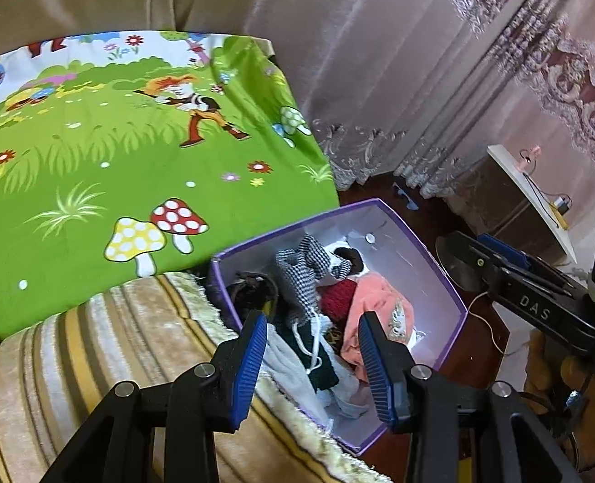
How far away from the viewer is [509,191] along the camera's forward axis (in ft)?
4.536

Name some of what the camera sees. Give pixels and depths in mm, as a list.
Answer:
- striped cushion (88, 366): 114 mm
- green cartoon sheet (88, 166): 270 mm

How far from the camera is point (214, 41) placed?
1.719 ft

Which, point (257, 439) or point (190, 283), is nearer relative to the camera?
point (257, 439)

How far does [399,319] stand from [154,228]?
338mm

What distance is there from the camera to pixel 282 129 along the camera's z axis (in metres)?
0.455

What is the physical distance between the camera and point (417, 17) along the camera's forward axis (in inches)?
23.89

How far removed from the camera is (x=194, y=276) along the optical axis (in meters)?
0.266

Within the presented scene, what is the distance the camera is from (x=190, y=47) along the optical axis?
538 millimetres

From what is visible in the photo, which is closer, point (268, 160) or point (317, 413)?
point (317, 413)

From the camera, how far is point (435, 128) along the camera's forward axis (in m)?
1.438

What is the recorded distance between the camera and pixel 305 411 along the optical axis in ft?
0.772

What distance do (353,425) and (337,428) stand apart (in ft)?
0.084

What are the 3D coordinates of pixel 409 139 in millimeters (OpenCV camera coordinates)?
(639, -589, 1454)

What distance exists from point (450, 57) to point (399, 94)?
30.8cm

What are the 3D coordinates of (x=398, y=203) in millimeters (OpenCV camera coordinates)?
(651, -244, 1726)

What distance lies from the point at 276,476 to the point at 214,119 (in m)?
0.462

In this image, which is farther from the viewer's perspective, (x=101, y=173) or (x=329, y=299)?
(x=329, y=299)
